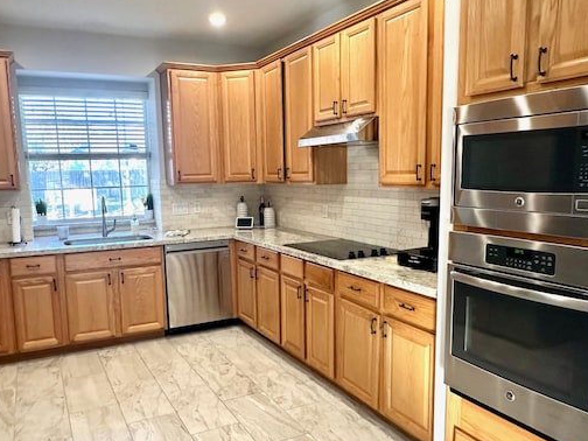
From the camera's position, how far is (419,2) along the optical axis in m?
2.52

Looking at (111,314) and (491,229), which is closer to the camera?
(491,229)

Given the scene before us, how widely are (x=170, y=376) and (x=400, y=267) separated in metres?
1.90

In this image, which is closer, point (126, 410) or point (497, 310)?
point (497, 310)

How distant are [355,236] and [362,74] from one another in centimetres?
127

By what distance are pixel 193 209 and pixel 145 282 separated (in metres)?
1.01

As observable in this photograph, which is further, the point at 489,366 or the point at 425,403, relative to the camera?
the point at 425,403

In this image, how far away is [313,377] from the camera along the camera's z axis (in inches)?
131

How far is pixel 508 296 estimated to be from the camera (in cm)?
180

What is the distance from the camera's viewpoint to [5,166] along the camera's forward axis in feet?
12.1

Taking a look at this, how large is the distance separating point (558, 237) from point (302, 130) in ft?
7.72

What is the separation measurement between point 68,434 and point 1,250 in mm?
1697

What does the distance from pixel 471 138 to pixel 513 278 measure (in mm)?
580

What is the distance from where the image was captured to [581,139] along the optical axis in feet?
5.03

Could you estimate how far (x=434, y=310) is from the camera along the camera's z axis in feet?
7.23

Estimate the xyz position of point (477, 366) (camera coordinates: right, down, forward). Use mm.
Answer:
(764, 610, 1948)

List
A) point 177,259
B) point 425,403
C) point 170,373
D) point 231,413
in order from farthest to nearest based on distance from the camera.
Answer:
point 177,259
point 170,373
point 231,413
point 425,403

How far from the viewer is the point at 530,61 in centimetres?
168

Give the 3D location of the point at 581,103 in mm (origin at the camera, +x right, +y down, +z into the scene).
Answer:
(922, -376, 1522)

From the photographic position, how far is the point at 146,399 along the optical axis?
3039 millimetres

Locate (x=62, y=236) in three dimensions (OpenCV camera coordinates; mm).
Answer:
(-2119, 145, 4208)

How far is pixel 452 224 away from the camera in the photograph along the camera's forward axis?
2040 mm

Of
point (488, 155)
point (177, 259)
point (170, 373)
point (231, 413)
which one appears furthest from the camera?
point (177, 259)
